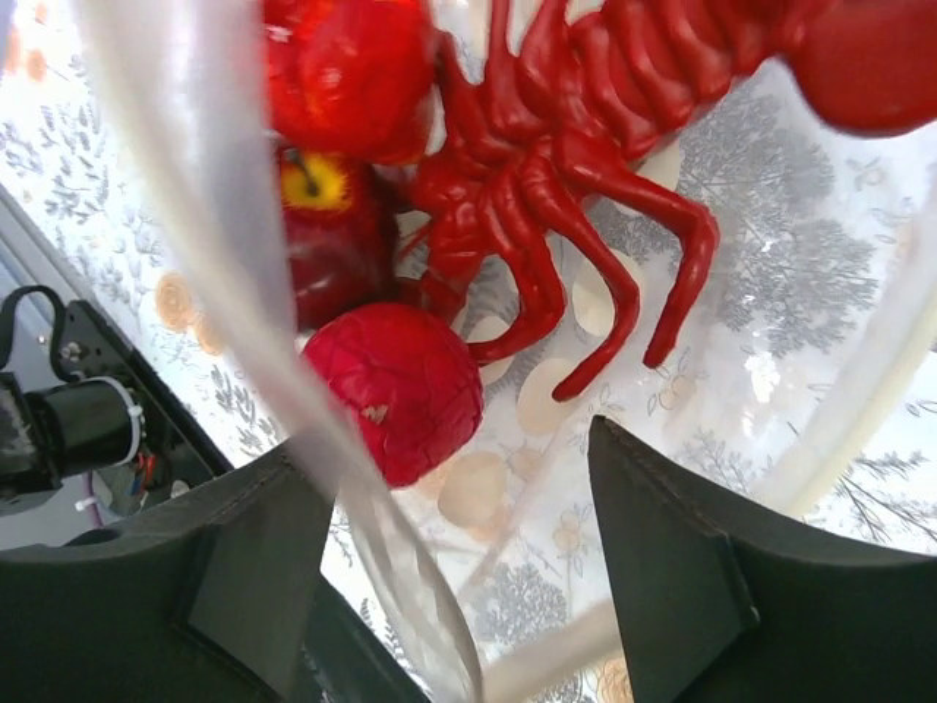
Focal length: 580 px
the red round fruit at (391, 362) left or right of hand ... left
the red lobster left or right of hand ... right
